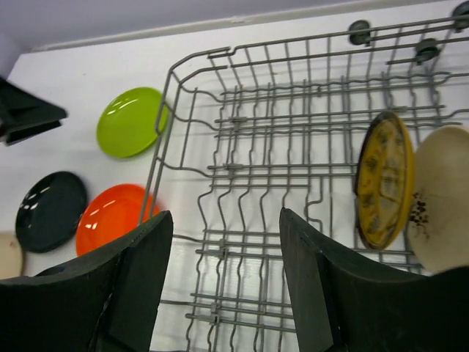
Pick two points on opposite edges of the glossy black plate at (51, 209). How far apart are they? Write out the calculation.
Physical size: about 14.6 cm
Opposite edges: (33, 252), (67, 172)
Size in the image = sqrt((67 - 33)^2 + (252 - 172)^2) = 87 px
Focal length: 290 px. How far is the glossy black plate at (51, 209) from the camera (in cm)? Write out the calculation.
Distance = focal length * physical size / size in the image = 290 * 14.6 / 87 = 48.7 cm
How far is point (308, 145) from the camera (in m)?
0.423
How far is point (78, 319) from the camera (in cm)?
6.1
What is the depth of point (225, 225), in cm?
41.5
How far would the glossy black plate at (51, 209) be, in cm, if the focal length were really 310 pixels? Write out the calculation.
Distance = focal length * physical size / size in the image = 310 * 14.6 / 87 = 52.0 cm
